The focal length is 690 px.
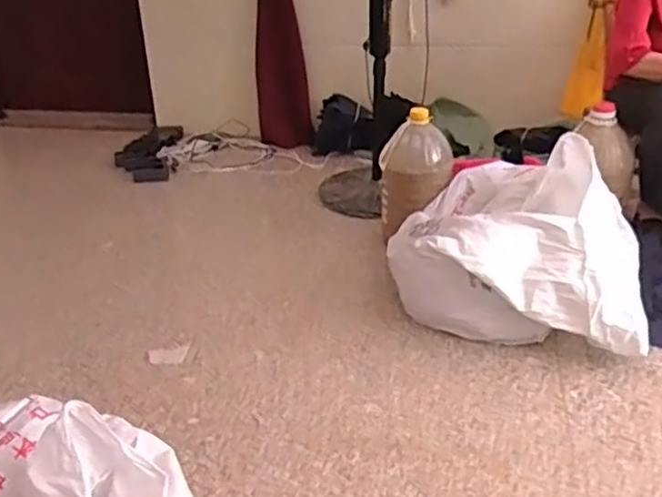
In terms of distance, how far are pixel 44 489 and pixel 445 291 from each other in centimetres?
96.7

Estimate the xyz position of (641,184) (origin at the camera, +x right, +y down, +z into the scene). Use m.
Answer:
(0.854, -0.176, 1.907)

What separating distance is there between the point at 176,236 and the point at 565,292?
3.500 ft

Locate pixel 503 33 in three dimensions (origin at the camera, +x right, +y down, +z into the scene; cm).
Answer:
(61.9, -77.3, 248.3)

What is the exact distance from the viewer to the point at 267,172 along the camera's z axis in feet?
7.644

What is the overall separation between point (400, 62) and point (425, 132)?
15.47 inches

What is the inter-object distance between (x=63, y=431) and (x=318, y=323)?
0.866 m

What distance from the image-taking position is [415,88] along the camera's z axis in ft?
7.063

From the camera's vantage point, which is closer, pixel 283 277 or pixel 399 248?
pixel 399 248

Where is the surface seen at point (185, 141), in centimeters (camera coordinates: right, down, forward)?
(-52.1, -38.4, 246.2)

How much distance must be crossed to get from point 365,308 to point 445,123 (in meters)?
0.864

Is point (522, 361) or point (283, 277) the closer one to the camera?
point (522, 361)

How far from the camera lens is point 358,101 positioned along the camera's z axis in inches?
96.97

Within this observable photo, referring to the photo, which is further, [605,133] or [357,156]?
[357,156]

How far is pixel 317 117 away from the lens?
2.578 metres

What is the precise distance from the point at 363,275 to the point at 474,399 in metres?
0.492

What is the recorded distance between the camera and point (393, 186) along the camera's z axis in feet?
6.012

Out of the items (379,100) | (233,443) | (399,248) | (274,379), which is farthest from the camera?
(379,100)

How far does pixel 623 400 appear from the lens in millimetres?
1376

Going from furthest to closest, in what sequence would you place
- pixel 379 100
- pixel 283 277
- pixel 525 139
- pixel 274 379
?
1. pixel 525 139
2. pixel 379 100
3. pixel 283 277
4. pixel 274 379

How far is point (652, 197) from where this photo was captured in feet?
6.251

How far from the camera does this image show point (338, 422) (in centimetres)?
133.8

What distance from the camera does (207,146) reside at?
97.43 inches
